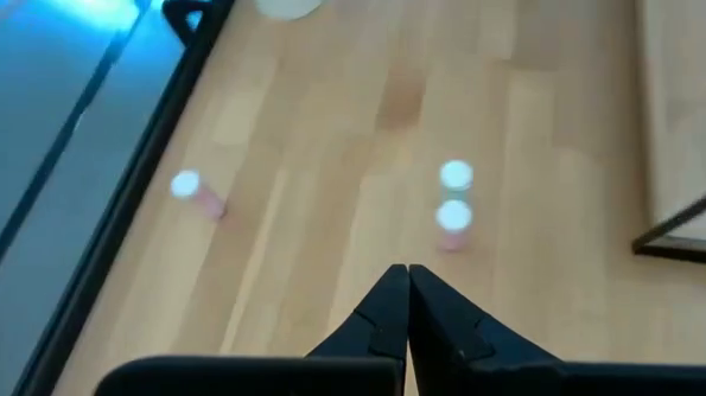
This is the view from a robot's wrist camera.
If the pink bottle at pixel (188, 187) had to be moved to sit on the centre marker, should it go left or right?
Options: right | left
right
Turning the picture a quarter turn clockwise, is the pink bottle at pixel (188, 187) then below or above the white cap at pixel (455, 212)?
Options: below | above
above
